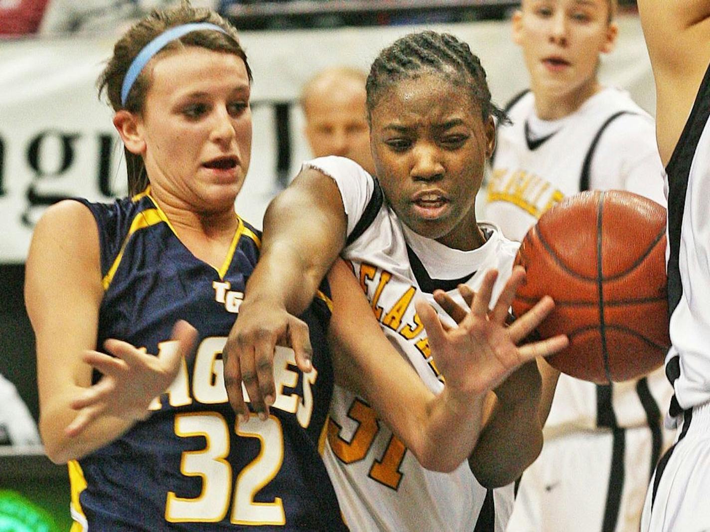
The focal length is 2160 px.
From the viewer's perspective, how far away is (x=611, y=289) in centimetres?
453

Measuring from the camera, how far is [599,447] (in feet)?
28.2

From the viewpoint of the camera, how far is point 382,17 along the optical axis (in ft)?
30.7

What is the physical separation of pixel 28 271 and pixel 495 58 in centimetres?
491

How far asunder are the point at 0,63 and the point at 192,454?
17.3 ft

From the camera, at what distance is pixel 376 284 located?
5.13m

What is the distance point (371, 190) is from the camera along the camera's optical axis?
5289 mm

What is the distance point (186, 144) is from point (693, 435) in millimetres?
1363

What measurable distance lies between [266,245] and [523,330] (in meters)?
0.80

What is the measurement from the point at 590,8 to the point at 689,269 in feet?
15.8

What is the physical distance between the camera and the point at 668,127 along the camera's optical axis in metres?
4.40

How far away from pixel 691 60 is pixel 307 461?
47.7 inches

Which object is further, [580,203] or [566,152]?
[566,152]

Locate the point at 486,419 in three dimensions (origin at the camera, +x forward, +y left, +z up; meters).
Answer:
(4.90, -0.30, -0.35)

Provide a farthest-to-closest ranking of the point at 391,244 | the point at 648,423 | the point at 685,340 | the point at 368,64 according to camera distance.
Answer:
the point at 648,423 → the point at 368,64 → the point at 391,244 → the point at 685,340

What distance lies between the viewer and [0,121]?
30.8 feet

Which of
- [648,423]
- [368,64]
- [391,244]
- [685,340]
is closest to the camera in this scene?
[685,340]

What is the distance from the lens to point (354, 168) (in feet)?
17.3

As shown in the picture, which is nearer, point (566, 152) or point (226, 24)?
point (226, 24)

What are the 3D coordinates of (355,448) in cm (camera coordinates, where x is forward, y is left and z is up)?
(508, 0, -43)

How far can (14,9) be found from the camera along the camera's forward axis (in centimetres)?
1004

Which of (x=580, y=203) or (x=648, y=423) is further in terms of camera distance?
(x=648, y=423)

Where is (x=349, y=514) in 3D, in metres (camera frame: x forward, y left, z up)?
(5.03, 0.01, -0.58)
